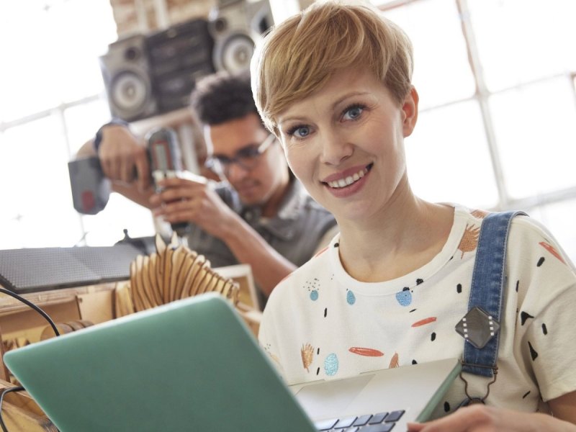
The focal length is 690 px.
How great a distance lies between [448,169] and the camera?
3379mm

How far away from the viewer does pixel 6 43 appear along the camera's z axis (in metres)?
4.25

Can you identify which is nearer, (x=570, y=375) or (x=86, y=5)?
(x=570, y=375)

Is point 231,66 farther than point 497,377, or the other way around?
point 231,66

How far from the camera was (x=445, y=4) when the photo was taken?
11.1 feet

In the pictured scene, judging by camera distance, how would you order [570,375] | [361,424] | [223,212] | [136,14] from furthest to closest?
1. [136,14]
2. [223,212]
3. [570,375]
4. [361,424]

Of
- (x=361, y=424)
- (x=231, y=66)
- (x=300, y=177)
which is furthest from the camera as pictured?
(x=231, y=66)

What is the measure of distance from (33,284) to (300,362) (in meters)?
0.38

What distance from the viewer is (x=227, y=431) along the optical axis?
562mm

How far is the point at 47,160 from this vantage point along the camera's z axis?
13.8 ft

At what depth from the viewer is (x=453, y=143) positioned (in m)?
3.40

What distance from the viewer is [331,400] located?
0.71 m

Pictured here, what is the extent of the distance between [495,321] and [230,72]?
8.15 ft

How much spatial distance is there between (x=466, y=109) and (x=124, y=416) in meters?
3.07

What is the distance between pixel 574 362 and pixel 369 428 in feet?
0.89

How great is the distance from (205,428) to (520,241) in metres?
0.41

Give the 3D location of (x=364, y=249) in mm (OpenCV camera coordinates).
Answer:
(99, 43, 896)

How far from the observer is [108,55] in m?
3.47

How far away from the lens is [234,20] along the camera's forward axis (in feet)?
10.5

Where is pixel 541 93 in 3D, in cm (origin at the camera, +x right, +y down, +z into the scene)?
(118, -57, 323)

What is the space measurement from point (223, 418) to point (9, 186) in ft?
13.0

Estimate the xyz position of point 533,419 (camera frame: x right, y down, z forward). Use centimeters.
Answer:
(23, 19, 64)

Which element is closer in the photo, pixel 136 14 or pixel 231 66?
pixel 231 66
